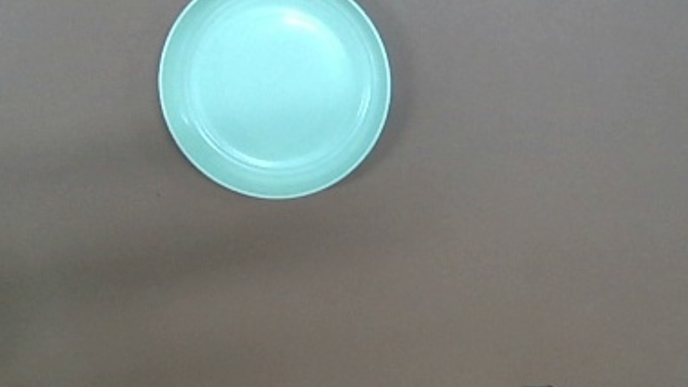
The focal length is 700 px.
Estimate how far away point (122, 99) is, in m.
0.62
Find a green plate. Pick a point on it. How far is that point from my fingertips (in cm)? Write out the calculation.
Where the fingertips would meet: pixel (321, 381), depth ≈ 15.5 cm
Green plate: pixel (275, 66), depth ≈ 61.1 cm
Ahead = object depth - fingertip depth = 61.1 - 15.5 = 45.6 cm
Right of the fingertips ≈ -6.9 cm
Down from the fingertips ≈ -11.8 cm
Distance = √(ahead² + right² + down²) = √(45.6² + (-6.9)² + (-11.8)²) = 47.6 cm
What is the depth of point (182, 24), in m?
0.59
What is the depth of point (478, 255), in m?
0.66
